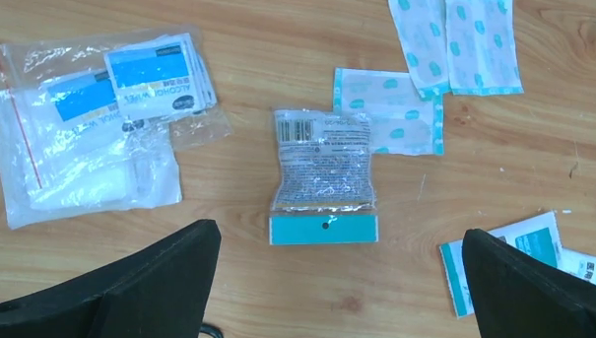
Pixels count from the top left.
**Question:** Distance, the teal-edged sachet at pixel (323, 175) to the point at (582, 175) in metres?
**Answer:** I get 0.227 m.

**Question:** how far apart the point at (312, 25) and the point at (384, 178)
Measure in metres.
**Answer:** approx 0.128 m

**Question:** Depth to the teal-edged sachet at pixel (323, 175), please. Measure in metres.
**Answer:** Estimated at 0.303 m.

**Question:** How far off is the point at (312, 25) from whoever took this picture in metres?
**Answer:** I'd say 0.321 m.

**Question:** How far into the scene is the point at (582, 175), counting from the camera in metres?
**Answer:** That's 0.338 m.

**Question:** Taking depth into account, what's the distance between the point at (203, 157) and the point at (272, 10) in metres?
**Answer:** It comes to 0.119 m.

